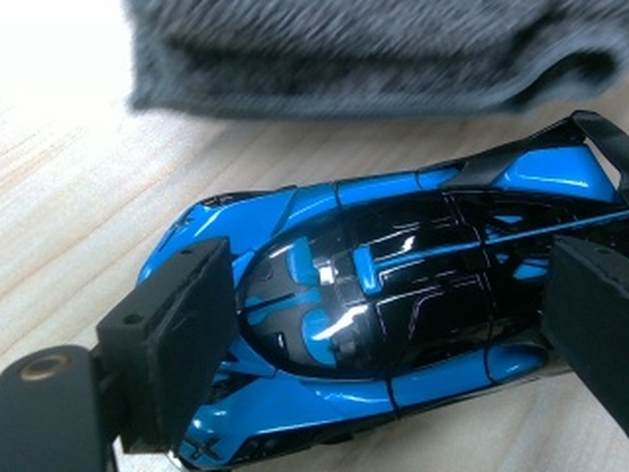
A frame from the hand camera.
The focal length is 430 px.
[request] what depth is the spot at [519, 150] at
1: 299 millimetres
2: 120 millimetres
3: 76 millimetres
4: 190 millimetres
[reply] 2
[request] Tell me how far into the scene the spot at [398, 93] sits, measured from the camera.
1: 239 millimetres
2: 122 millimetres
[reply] 2
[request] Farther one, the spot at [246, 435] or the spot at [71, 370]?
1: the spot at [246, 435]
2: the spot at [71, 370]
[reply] 1
